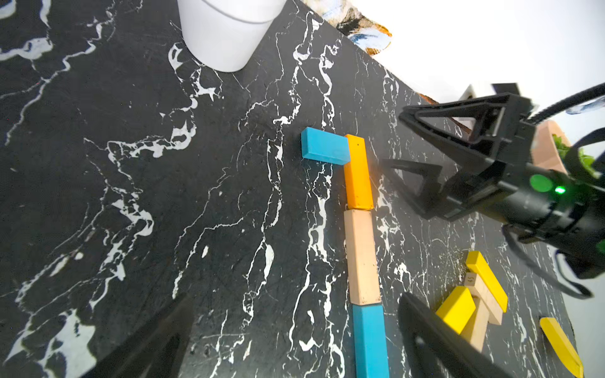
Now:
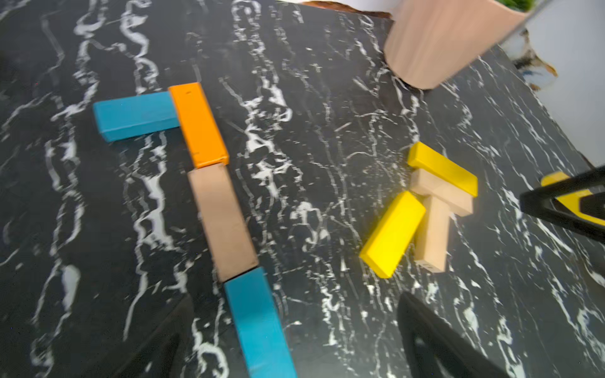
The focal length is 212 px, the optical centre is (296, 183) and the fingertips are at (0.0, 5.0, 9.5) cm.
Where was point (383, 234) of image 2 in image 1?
[450, 315]
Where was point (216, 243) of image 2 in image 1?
[360, 274]
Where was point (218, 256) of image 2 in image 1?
[360, 285]
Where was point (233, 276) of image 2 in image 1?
[366, 304]
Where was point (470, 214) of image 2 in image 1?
[499, 325]
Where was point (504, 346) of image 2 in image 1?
out of view
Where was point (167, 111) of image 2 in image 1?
[345, 154]
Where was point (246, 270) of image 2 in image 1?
[373, 303]
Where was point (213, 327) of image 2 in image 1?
[340, 334]
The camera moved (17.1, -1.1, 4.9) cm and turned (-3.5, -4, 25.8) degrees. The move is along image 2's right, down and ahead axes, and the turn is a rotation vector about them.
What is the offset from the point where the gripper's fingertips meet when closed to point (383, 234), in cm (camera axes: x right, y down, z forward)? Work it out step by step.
Same point in image 1: (450, 315)
Lens distortion: small
Corrected for the turn = (450, 315) rotated by (3.5, 4, -25.8) degrees = (511, 221)
Disparity in x = 511 - 383 = 128 px
Pixels from centre = 511 - 296 = 215 px
Depth = (focal length * move right - pixels from centre * move ahead) / disparity = (212 * 17.1 - 215 * 4.9) / 128 = (3625.2 - 1053.5) / 128 = 2571.7 / 128 = 20.1 cm
Right of the camera ≈ 8.3 cm
Down from the camera ≈ 4.5 cm
Offset = (right, down, depth) - fingertips = (8.3, 4.5, 20.1) - (0.0, 5.0, 9.5) = (8.3, -0.5, 10.6) cm
Between the fingers? no
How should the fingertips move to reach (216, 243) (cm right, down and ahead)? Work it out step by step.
Same point in image 1: (360, 274)
Lens distortion: small
Corrected for the turn = (360, 274) rotated by (3.5, 4, -25.8) degrees = (406, 222)
Disparity in x = 406 - 216 = 190 px
Pixels from centre = 406 - 296 = 110 px
Depth = (focal length * move right - pixels from centre * move ahead) / disparity = (212 * 17.1 - 110 * 4.9) / 190 = (3625.2 - 539) / 190 = 3086.2 / 190 = 16.2 cm
Right of the camera ≈ -6.1 cm
Down from the camera ≈ 4.3 cm
Offset = (right, down, depth) - fingertips = (-6.1, 4.3, 16.2) - (0.0, 5.0, 9.5) = (-6.1, -0.7, 6.7) cm
Between the fingers? no
